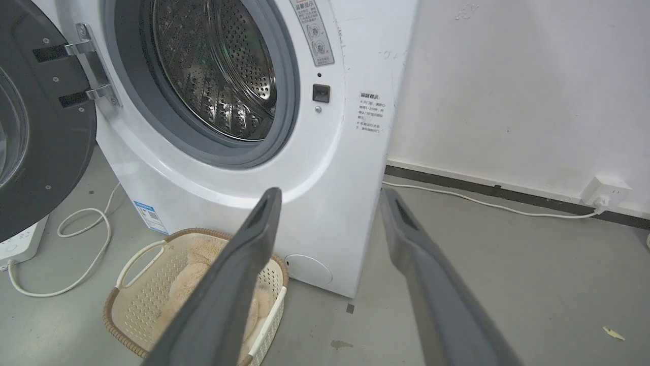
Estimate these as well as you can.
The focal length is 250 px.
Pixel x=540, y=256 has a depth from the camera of 27 inches.
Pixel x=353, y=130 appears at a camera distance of 12 inches.
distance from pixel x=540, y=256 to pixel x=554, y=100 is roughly 17 inches
